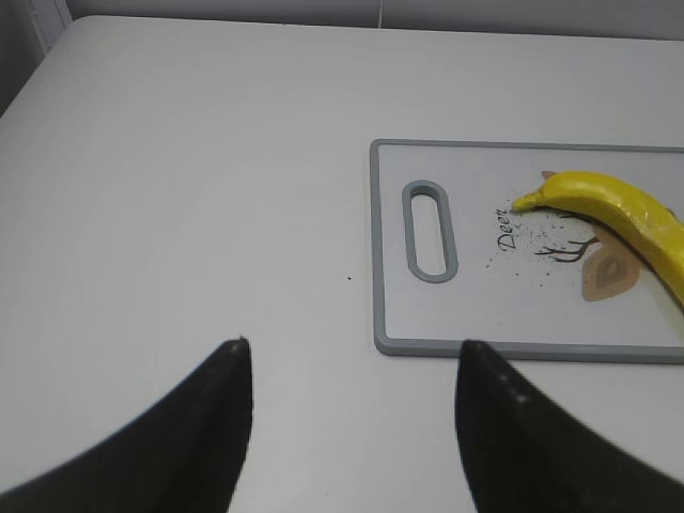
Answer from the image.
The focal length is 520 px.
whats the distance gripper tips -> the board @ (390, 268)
12 inches from the fingertips.

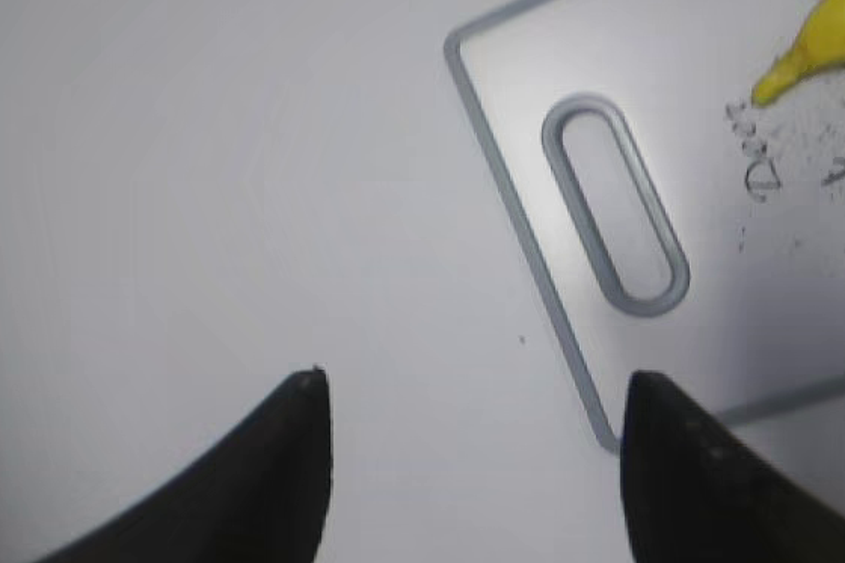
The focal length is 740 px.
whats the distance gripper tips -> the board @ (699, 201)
10 inches from the fingertips.

